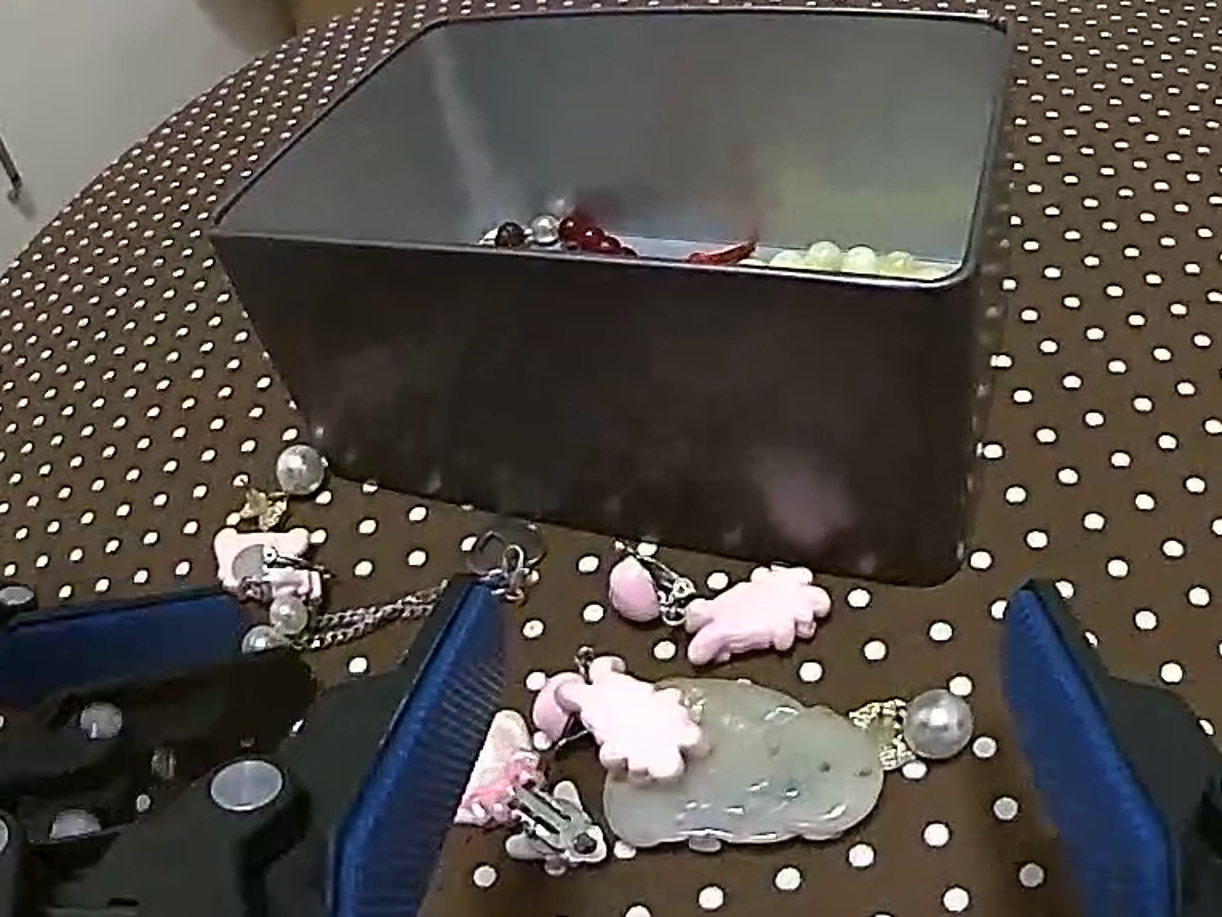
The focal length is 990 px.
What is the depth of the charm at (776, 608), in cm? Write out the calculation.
Real span ~ 2.5 cm
Opposite edges: (685, 626), (829, 598)
Span in the image = sqrt((829 - 685)**2 + (626 - 598)**2) = 147 px
Depth = focal length * real span / span in the image = 990 * 2.5 / 147 = 16.8 cm
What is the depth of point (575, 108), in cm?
23.7
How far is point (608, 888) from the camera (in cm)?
13.5
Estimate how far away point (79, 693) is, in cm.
11.9
